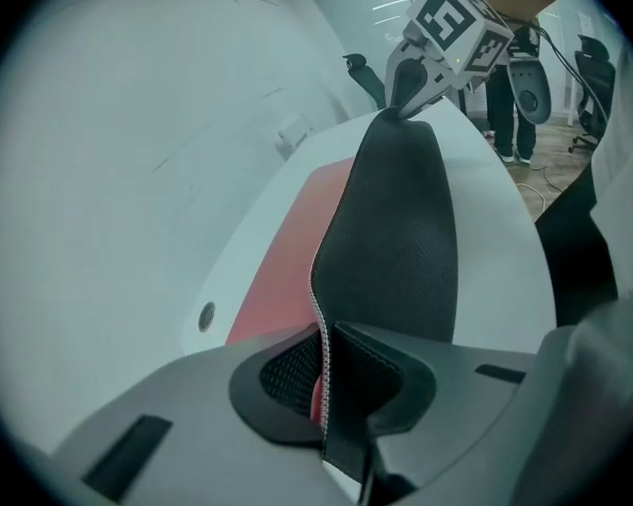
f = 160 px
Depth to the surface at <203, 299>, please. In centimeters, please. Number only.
33.4

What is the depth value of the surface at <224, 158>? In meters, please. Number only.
0.532

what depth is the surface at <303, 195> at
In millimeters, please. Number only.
329

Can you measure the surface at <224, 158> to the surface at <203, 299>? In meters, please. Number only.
0.532

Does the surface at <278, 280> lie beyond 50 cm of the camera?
No.

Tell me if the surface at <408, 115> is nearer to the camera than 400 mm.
Yes.

